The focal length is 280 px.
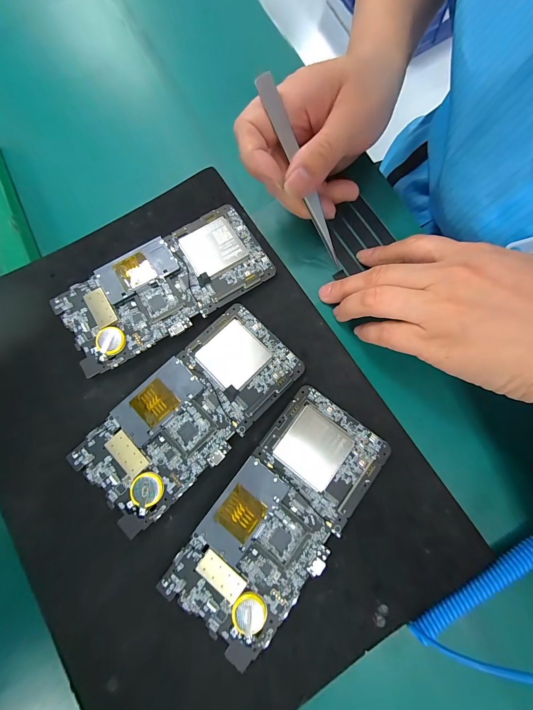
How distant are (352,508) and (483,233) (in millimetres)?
199

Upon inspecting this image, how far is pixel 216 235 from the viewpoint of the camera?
0.702ft

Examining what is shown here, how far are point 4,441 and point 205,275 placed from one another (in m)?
0.18

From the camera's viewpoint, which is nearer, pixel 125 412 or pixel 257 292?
pixel 125 412

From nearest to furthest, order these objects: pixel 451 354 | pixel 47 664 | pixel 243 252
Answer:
pixel 451 354, pixel 243 252, pixel 47 664

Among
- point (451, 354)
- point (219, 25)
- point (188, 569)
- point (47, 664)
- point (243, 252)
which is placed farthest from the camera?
point (47, 664)

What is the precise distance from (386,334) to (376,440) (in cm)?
7.2

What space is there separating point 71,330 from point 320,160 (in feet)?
0.67

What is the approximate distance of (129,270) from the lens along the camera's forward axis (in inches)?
8.19

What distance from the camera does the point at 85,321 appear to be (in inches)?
7.93

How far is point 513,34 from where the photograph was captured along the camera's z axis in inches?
5.82

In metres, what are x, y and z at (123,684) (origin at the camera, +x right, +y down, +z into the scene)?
(-0.083, 0.191, 0.160)

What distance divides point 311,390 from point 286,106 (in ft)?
0.58

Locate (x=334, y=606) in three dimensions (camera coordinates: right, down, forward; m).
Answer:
(0.042, 0.156, 0.170)

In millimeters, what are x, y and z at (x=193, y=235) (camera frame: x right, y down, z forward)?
(-57, -93, 215)

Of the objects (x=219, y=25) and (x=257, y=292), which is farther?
(x=219, y=25)

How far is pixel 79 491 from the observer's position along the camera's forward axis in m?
0.18

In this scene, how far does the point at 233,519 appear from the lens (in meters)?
0.17

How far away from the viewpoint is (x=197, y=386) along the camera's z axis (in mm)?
190

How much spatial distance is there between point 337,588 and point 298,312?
18.2 cm

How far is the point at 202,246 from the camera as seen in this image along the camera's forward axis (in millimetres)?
213

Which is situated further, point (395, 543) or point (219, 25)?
point (219, 25)

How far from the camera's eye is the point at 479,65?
0.16 m
